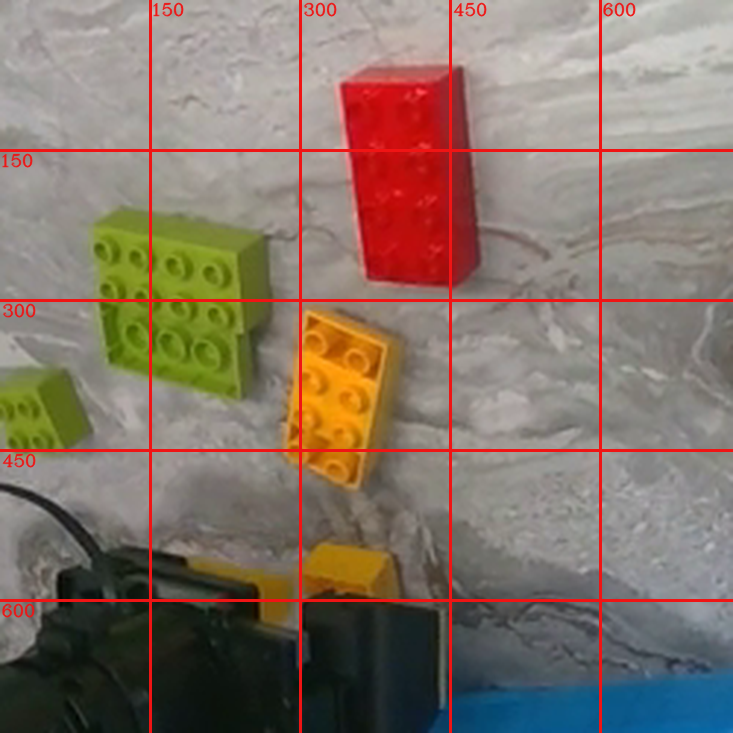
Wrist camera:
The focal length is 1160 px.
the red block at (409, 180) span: 6.4 cm
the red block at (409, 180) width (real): 3.7 cm
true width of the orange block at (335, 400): 3.6 cm
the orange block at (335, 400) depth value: 39.5 cm
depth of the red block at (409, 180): 34.1 cm
